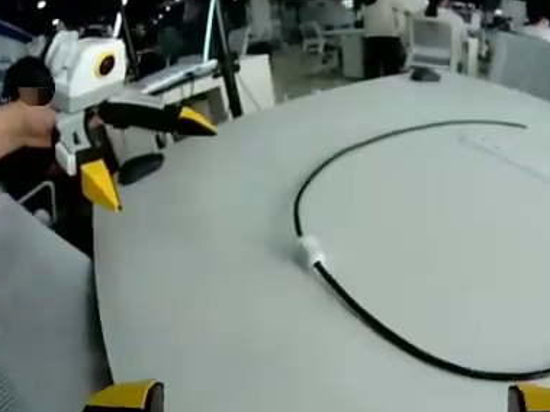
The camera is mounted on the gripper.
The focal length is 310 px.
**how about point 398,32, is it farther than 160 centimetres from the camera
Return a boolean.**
true

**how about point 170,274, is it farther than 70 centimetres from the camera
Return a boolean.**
false

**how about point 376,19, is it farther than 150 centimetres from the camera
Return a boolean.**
true

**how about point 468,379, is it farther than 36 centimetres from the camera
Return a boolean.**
false

